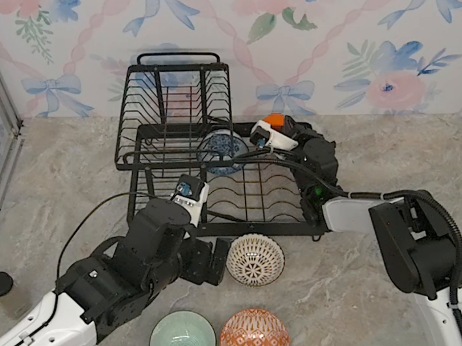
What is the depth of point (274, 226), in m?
1.001
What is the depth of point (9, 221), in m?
1.047
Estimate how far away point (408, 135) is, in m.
1.218
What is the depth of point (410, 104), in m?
1.239
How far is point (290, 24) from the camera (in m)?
1.060
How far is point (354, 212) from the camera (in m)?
0.788
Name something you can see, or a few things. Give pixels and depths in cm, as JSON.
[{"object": "pale green bowl", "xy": [180, 344], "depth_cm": 86.6}, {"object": "red white patterned bowl", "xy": [255, 344], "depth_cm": 85.7}]
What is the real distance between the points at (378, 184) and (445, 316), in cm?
49.5
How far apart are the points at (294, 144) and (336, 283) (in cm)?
28.6
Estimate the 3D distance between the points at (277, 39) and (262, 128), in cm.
24.0
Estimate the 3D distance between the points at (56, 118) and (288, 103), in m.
0.593
